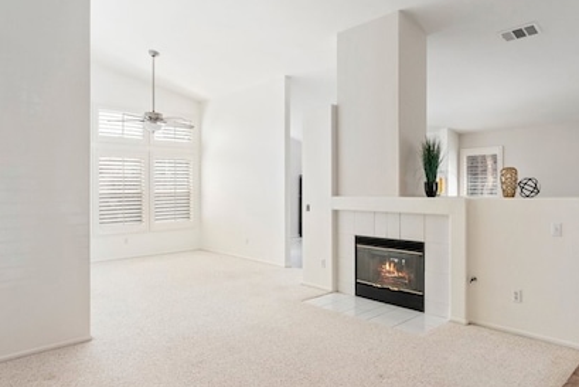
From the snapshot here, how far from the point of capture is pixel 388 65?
418cm

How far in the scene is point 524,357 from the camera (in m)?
2.83

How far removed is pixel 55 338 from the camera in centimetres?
335

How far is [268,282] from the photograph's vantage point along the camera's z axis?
5.43 m

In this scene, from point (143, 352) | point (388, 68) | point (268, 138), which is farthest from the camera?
point (268, 138)

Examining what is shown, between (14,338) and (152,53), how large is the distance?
15.0 ft

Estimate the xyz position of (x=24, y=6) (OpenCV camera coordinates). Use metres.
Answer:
(-2.04, -1.46, 3.20)

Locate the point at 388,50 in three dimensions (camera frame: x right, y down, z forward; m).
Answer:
(1.11, -1.59, 4.15)

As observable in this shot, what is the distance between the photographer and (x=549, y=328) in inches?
123

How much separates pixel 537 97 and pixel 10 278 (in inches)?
275

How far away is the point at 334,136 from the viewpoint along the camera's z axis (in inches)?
190

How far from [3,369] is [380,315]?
10.2 feet

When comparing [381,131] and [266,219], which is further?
[266,219]

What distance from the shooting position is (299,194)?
10343mm

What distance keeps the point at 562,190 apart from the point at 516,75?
3070mm

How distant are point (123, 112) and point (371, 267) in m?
5.51

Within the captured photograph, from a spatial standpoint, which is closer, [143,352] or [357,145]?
[143,352]

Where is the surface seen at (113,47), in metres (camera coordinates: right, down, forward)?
(-2.76, -2.34, 6.42)

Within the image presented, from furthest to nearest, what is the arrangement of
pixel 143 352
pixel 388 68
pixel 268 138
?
pixel 268 138 → pixel 388 68 → pixel 143 352

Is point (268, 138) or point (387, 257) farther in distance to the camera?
point (268, 138)

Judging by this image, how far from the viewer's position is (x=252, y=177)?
23.6 ft

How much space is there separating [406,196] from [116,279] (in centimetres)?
423

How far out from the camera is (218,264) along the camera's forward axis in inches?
268
